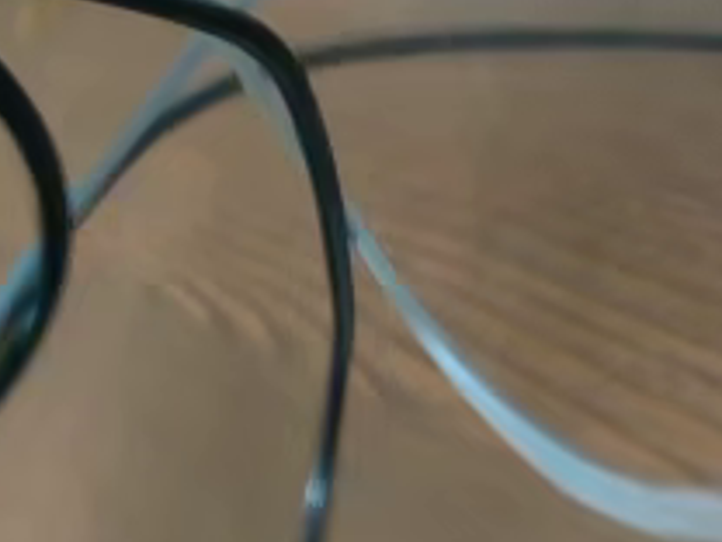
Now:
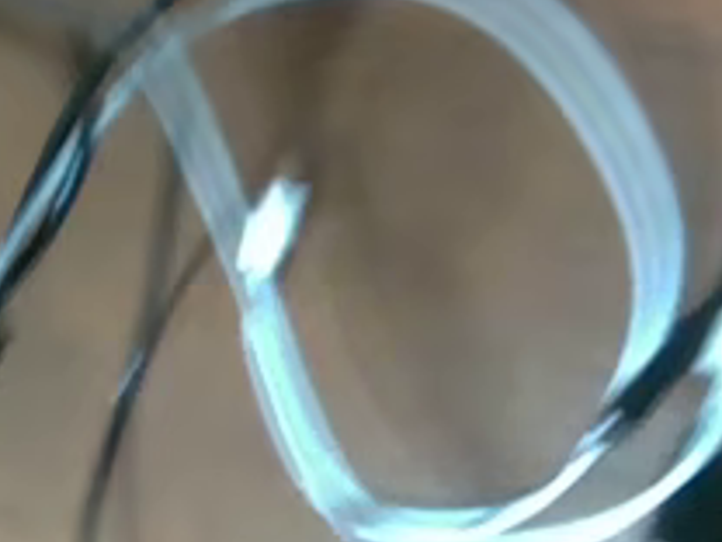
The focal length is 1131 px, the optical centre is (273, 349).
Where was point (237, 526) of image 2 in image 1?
out of view
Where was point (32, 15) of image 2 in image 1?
[473, 472]
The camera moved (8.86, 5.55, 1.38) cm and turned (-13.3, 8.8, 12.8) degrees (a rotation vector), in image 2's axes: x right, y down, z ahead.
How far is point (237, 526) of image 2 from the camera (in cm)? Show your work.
Match in image 1: out of view, so can't triangulate
Depth by eye: about 31.4 cm
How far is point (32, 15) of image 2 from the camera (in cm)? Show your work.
Match in image 1: (473, 472)
Lens distortion: small
Corrected for the turn = (473, 472) rotated by (13.3, -8.8, -12.8) degrees = (291, 182)
Shift in x = 291 - 32 = 259 px
Pixels from centre = 291 - 273 = 18 px
Depth = (focal length * move right - pixels from centre * move ahead) / shift = (1131 * 8.86 - 18 * 1.38) / 259 = (10020.66 - 24.84) / 259 = 9995.82 / 259 = 38.6 cm
